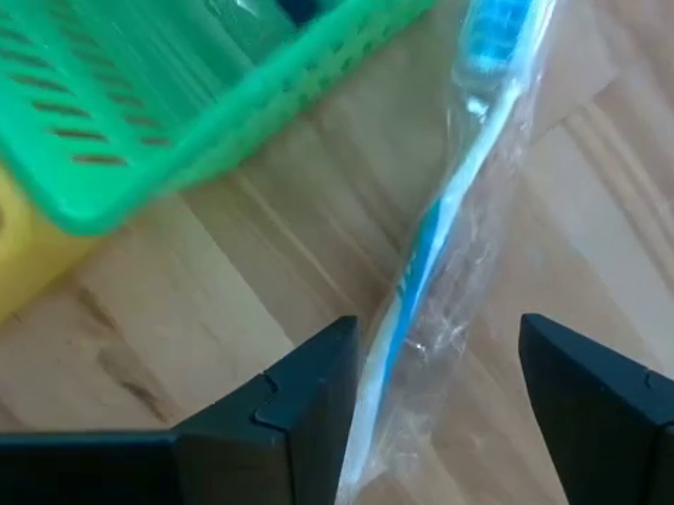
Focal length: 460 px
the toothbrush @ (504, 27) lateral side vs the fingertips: Right
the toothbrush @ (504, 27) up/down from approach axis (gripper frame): Up 7.0 centimetres
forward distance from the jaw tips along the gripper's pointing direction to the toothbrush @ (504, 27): 4.3 centimetres
